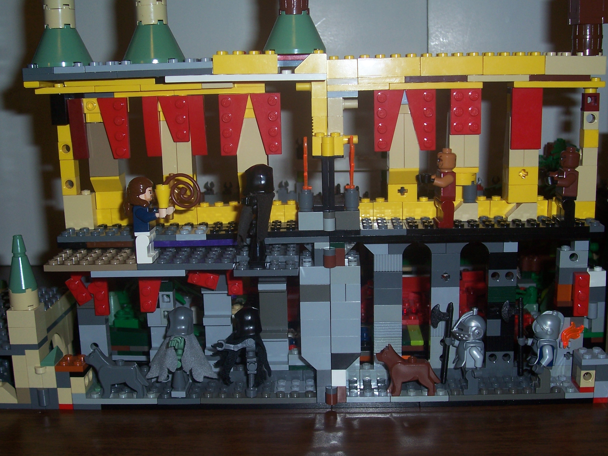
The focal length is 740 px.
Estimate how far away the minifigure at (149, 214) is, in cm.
37.5
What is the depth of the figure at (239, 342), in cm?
40.6
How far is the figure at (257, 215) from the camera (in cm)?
36.6
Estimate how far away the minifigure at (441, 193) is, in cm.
38.6
